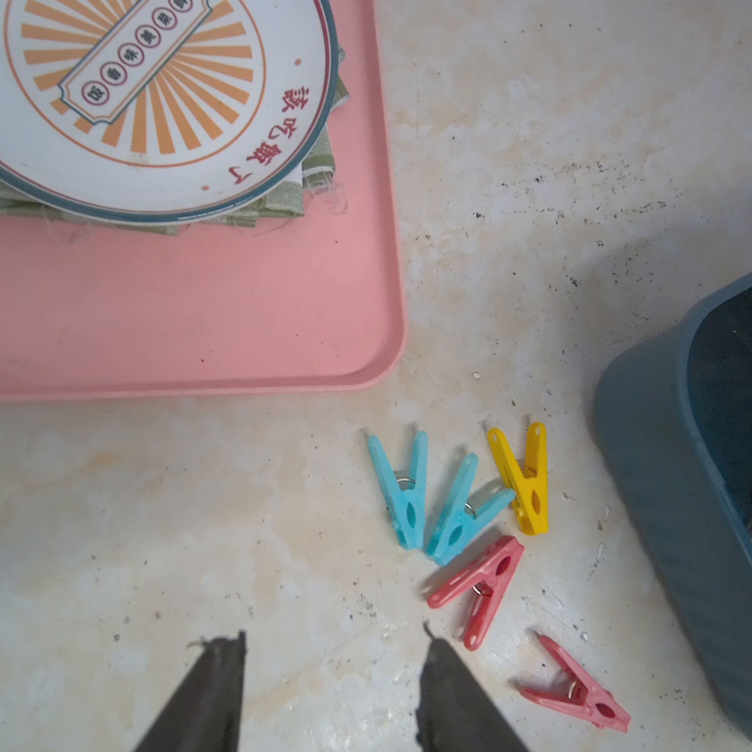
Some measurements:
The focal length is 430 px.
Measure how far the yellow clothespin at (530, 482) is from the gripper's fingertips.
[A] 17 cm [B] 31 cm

[A] 17 cm

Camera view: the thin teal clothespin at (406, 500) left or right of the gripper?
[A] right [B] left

[A] right

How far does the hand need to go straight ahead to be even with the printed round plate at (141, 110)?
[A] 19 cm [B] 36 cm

[A] 19 cm

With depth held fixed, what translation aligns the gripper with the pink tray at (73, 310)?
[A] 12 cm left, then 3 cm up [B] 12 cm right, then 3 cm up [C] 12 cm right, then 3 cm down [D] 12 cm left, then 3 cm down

[A] 12 cm left, then 3 cm up

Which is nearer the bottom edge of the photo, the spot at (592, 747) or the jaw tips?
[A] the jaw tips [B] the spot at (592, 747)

[B] the spot at (592, 747)

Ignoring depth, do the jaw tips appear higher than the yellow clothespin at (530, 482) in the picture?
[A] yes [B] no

[B] no

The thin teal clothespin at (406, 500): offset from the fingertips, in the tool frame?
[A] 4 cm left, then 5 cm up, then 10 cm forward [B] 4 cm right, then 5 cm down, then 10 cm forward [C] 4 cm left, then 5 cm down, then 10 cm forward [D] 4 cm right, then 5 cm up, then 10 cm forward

[B] 4 cm right, then 5 cm down, then 10 cm forward

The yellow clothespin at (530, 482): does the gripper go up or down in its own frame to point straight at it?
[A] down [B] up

[A] down

